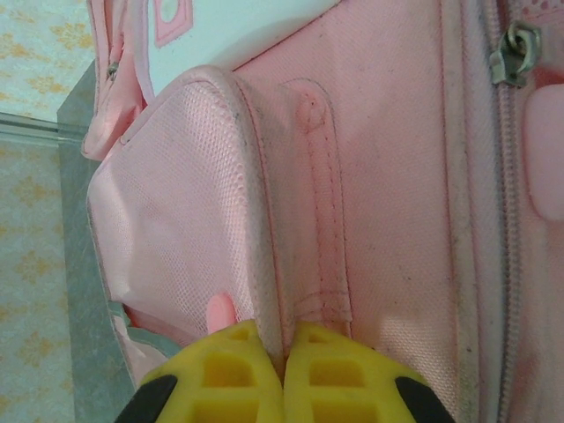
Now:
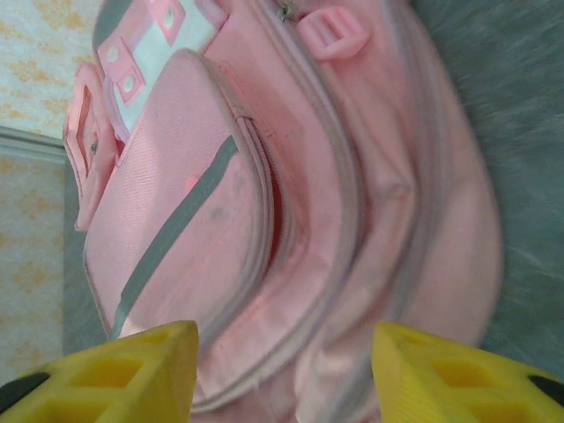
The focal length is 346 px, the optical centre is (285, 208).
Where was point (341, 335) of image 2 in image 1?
hidden
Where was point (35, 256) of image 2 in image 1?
[36, 245]
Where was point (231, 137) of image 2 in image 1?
moved
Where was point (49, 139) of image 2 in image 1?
[40, 122]
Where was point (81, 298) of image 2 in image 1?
[84, 287]
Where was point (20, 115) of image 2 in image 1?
[6, 96]
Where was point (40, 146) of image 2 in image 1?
[31, 130]
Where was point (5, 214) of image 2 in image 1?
[1, 203]
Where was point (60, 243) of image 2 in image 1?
[61, 231]
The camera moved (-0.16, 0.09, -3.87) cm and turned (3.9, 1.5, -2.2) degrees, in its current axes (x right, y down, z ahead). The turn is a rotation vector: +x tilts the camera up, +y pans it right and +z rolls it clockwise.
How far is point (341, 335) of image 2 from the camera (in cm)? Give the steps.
In image 1: hidden, so can't triangulate
Estimated depth: about 14.9 cm
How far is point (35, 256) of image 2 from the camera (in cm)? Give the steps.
In image 1: (36, 245)
Lens distortion: small
Corrected for the turn = (36, 245) rotated by (-3.9, -1.5, 2.2) degrees = (18, 260)
Disparity in x = 18 - 35 = -17 px
Pixels from centre = 18 - 285 = -267 px
Depth = (focal length * move right - pixels from centre * move ahead) / disparity = (346 * (-0.16) - (-267) * (-3.87)) / (-17) = (-55.36 - 1033.29) / (-17) = -1088.65 / (-17) = 64.0 cm
